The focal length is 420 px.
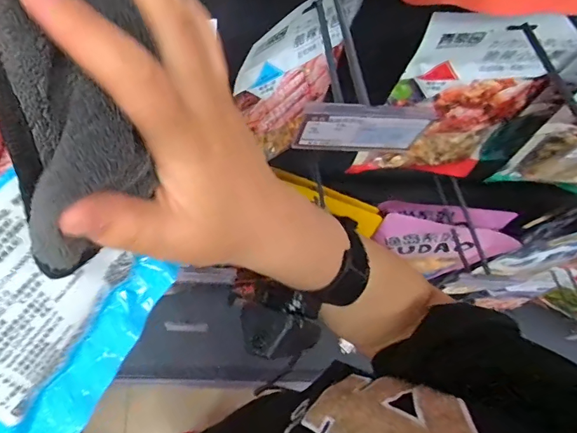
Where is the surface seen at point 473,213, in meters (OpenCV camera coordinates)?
(0.275, -0.009, 0.714)

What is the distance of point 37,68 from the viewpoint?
111 mm

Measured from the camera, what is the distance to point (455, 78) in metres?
0.463

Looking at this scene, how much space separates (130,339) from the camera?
192 millimetres

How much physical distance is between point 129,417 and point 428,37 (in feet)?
3.975

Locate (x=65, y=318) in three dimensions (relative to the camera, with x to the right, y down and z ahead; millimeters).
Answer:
(-86, 39, 152)

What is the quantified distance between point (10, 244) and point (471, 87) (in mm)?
478

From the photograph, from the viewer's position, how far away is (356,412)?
0.293m

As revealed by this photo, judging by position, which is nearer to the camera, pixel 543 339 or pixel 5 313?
pixel 5 313

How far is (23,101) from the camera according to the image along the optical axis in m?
0.111

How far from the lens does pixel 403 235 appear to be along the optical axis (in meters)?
0.687

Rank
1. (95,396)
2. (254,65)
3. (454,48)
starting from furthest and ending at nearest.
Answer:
1. (454,48)
2. (254,65)
3. (95,396)

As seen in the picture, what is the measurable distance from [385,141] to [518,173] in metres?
0.401

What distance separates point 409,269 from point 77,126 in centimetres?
29.7

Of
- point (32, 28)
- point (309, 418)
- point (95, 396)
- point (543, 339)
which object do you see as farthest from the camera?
point (543, 339)

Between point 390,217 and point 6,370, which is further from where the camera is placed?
point 390,217

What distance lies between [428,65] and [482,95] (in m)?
0.090

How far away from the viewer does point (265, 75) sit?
1.325ft

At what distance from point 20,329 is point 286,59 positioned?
351 mm

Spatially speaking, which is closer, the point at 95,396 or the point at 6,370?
the point at 6,370

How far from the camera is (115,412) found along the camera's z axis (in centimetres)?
114.7

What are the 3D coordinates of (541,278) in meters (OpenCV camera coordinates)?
(0.546, 0.129, 1.072)

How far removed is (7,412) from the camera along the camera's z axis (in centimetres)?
14.2
